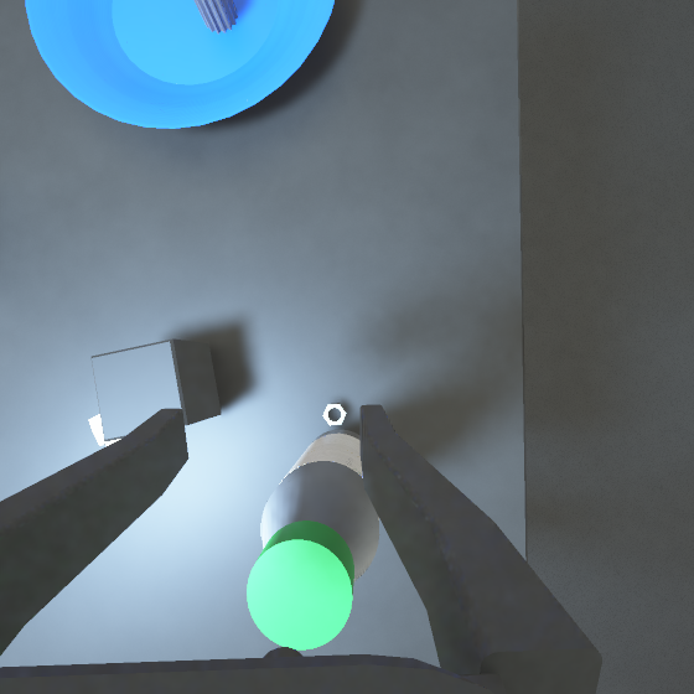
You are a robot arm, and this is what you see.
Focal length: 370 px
Do you think the block at pixel (154, 384) or the spot at (656, 78) is closer to the camera?
Answer: the block at pixel (154, 384)
Which of the spot at (652, 212) and the nut at pixel (331, 420) is at the front, depth-wise?
Answer: the nut at pixel (331, 420)
Report the depth value at the gear at pixel (217, 14). Roughly is fine.
Answer: 9 in
Estimate the camera's range to the bottle at pixel (312, 547). Roughly is fine.
Answer: 4 in
Next, the distance between the gear at pixel (217, 14) and the spot at (39, 295). Roughly is fine.
Answer: 9 in
